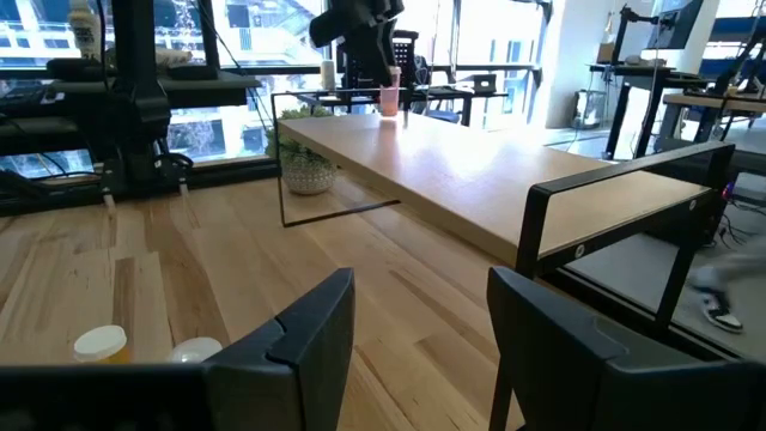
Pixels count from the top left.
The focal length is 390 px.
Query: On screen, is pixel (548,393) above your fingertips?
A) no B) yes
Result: A)
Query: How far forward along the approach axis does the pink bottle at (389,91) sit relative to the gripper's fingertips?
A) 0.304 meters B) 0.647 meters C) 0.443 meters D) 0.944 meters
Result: C)
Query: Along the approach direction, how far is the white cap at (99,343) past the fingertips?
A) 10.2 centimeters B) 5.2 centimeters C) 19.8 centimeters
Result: A)
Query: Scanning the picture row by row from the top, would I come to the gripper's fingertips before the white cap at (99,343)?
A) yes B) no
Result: A)
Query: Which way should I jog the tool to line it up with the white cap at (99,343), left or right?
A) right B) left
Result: B)
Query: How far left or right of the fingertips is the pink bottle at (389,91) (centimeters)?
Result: left: 1.2 centimeters
